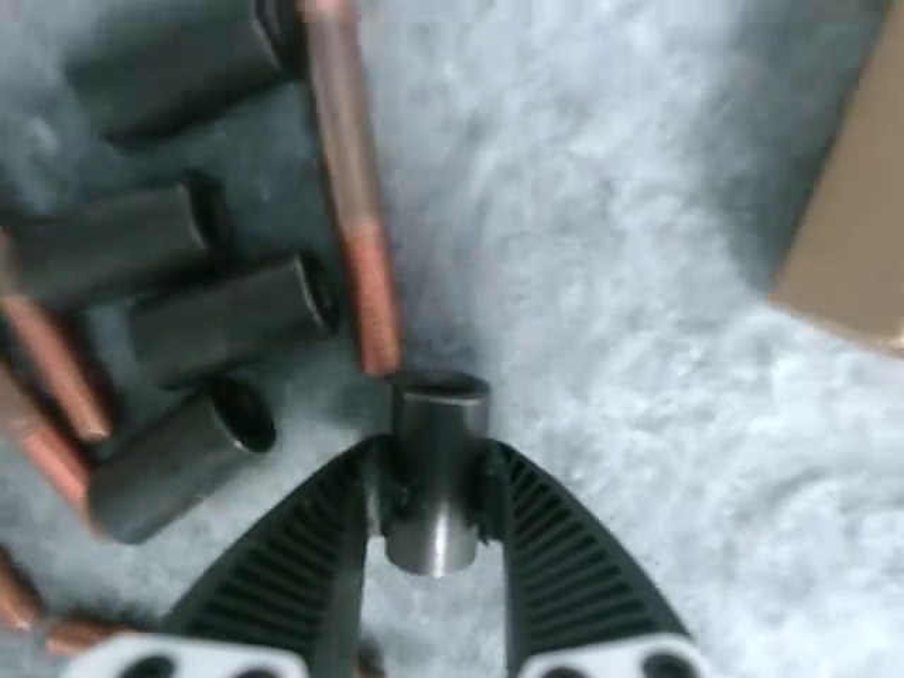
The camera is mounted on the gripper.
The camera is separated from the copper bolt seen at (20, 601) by 5.3 inches.
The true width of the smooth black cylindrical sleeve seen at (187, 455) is 0.6 inches.
